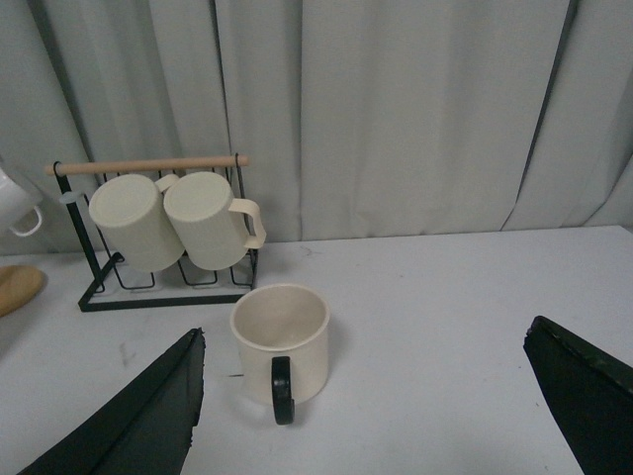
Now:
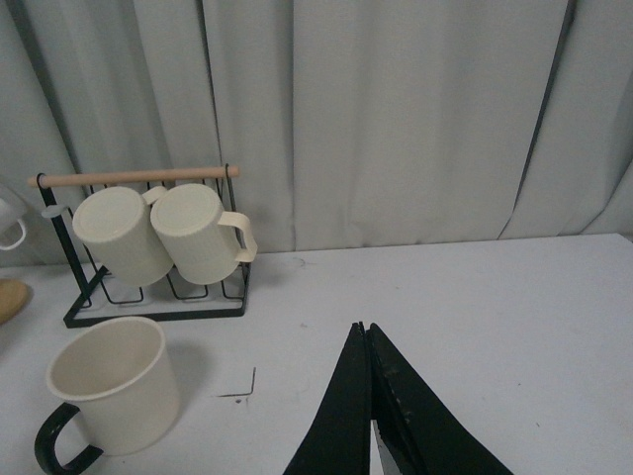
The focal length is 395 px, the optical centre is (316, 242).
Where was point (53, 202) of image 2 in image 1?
[69, 189]
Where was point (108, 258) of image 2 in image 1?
[122, 243]
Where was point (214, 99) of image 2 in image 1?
[224, 90]
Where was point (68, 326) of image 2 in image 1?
[83, 309]
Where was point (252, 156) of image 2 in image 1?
[261, 147]
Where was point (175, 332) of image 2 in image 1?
[185, 317]
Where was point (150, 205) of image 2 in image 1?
[163, 192]
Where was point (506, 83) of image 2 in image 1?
[510, 76]
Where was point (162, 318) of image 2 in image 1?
[173, 303]
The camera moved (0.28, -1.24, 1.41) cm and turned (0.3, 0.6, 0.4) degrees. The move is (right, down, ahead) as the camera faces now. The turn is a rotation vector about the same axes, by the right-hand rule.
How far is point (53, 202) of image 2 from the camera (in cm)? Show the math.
Same point in image 1: (69, 189)
Lens distortion: small
Corrected for the turn = (69, 189) rotated by (-0.3, -0.6, -0.4) degrees = (63, 193)
Shift in x = 63 - 53 = 10 px
Pixels from centre = 63 - 316 = -253 px
Depth = (focal length * move right - pixels from centre * move ahead) / shift = (395 * 0.28 - (-253) * 1.41) / 10 = (110.6 - (-356.73)) / 10 = 467.33 / 10 = 46.7 cm
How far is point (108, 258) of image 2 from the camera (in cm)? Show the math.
Same point in image 1: (122, 243)
Lens distortion: small
Corrected for the turn = (122, 243) rotated by (-0.3, -0.6, -0.4) degrees = (117, 246)
Shift in y = 246 - 258 = -12 px
Pixels from centre = 246 - 242 = 4 px
Depth = (focal length * move down - pixels from centre * move ahead) / shift = (395 * (-1.24) - 4 * 1.41) / (-12) = (-489.8 - 5.64) / (-12) = -495.44 / (-12) = 41.3 cm
